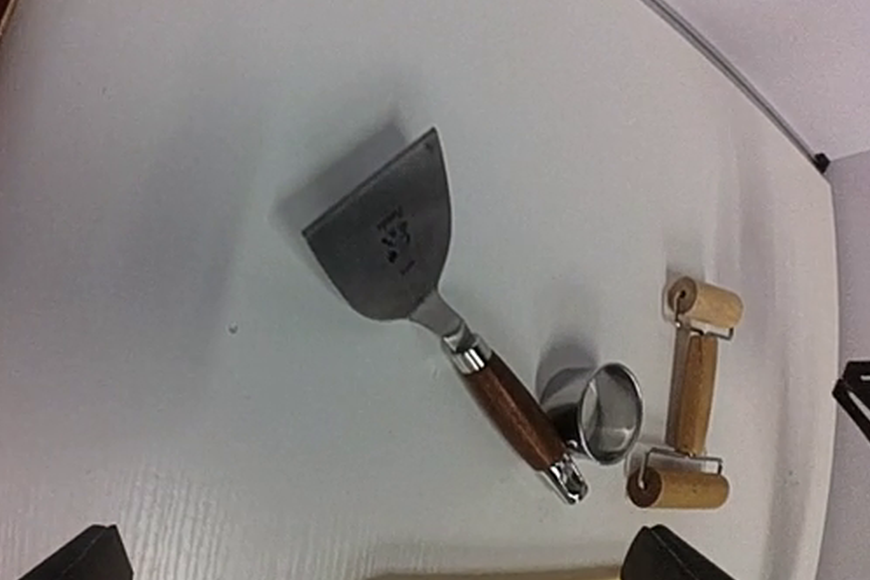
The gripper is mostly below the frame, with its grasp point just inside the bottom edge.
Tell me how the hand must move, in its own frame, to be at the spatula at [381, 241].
0.2 centimeters to the left, 2.4 centimeters down and 19.3 centimeters forward
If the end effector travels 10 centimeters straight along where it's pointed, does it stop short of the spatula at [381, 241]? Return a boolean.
true
